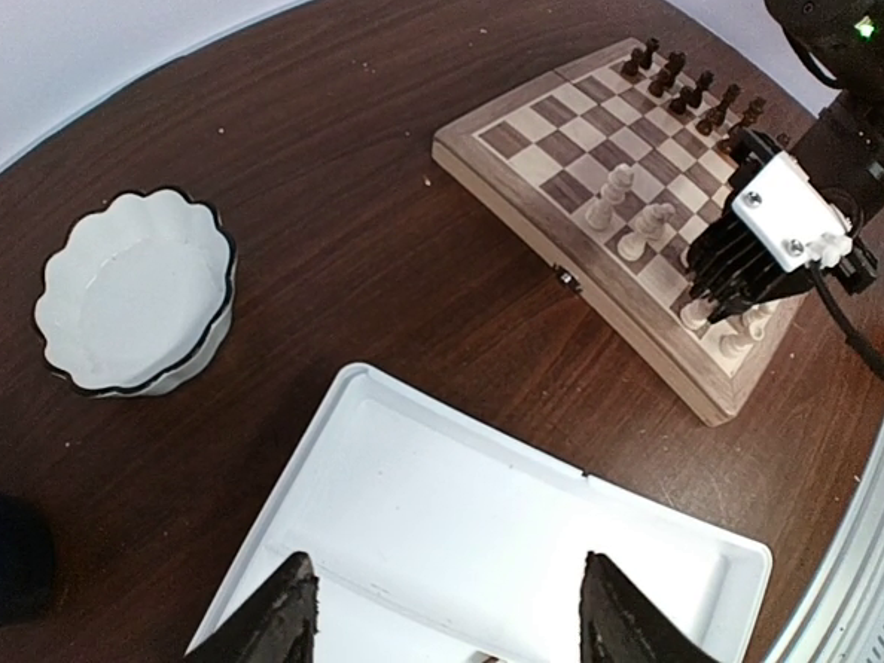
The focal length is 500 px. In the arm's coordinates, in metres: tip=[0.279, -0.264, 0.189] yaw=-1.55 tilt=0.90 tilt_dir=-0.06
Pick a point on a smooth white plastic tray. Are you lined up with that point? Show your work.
Smooth white plastic tray: pixel (450, 535)
Where the gripper would land if it went straight down: (415, 566)
Gap right in the picture ≈ 0.018 m
Gap up in the picture ≈ 0.017 m
Picture right, in the arm's axes = (cos(yaw), sin(yaw)) = (cos(-1.55), sin(-1.55)) = (0.021, -1.000)
Picture up, in the arm's axes = (-sin(yaw), cos(yaw)) = (1.000, 0.021)
Move = gap right × picture right + gap up × picture up = 0.018 × (0.021, -1.000) + 0.017 × (1.000, 0.021) = (0.017, -0.018) m
New position = tip + move = (0.279, -0.264) + (0.017, -0.018) = (0.296, -0.282) m
Distance to move = √(0.017² + (-0.018)²) = 0.025 m
Lined up (within 0.02 m)? 0.025 ≥ 0.02, so no
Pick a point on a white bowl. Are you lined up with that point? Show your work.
White bowl: pixel (136, 305)
Where the gripper would land if it went straight down: (415, 566)
Gap right in the picture ≈ -0.189 m
Gap up in the picture ≈ 0.142 m
Picture right, in the arm's axes = (cos(yaw), sin(yaw)) = (cos(-1.55), sin(-1.55)) = (0.021, -1.000)
Picture up, in the arm's axes = (-sin(yaw), cos(yaw)) = (1.000, 0.021)
Move = gap right × picture right + gap up × picture up = -0.189 × (0.021, -1.000) + 0.142 × (1.000, 0.021) = (0.138, 0.192) m
New position = tip + move = (0.279, -0.264) + (0.138, 0.192) = (0.417, -0.072) m
Distance to move = √(0.138² + 0.192²) = 0.236 m
Lined up (within 0.02 m)? 0.236 ≥ 0.02, so no
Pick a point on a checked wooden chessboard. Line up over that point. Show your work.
Checked wooden chessboard: pixel (536, 150)
Where the gripper would land if it went straight down: (415, 566)
Gap right in the picture ≈ 0.079 m
Gap up in the picture ≈ 0.278 m
Picture right, in the arm's axes = (cos(yaw), sin(yaw)) = (cos(-1.55), sin(-1.55)) = (0.021, -1.000)
Picture up, in the arm's axes = (-sin(yaw), cos(yaw)) = (1.000, 0.021)
Move = gap right × picture right + gap up × picture up = 0.079 × (0.021, -1.000) + 0.278 × (1.000, 0.021) = (0.280, -0.073) m
New position = tip + move = (0.279, -0.264) + (0.280, -0.073) = (0.559, -0.337) m
Distance to move = √(0.280² + (-0.073)²) = 0.289 m
Lined up before the move (within 0.02 m)? 0.289 ≥ 0.02, so no
